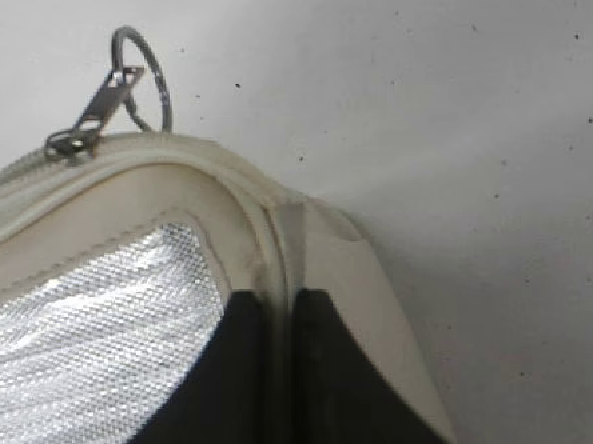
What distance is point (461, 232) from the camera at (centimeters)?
22.9
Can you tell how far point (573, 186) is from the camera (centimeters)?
21.8
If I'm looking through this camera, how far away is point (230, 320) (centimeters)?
10.5
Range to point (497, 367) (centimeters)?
22.3
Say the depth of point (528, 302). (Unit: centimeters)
22.1
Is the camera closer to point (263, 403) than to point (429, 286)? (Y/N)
Y
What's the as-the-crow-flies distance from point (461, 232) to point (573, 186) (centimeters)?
3.9
